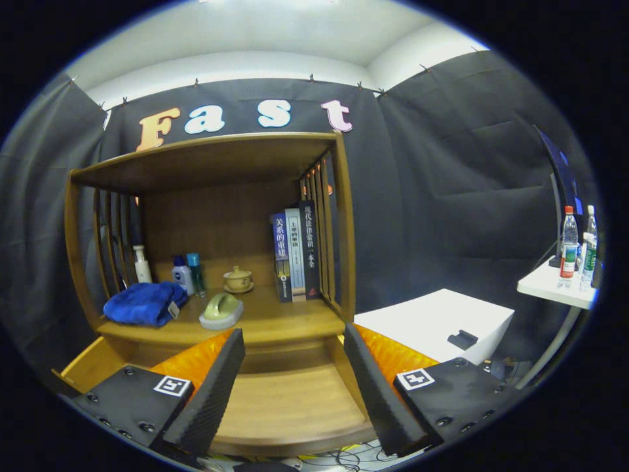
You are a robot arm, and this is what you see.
Tell me the distance from the viewpoint to the countertop at pixel (286,323).
=> 0.398 meters
I'd like the distance from the camera to the blue towel at pixel (143,303).
=> 0.335 meters
How far back from the lens is the spot at pixel (257,327)?
=> 0.380 meters
Need depth of the spot at pixel (376,210) from the camera.
=> 1.169 meters
Given the spot at pixel (325,267) and the spot at pixel (389,99), return the one closer to the camera.
=> the spot at pixel (325,267)
quick q: the spot at pixel (287,255) under 0.3 meters from the cam? (yes/no)
=> no
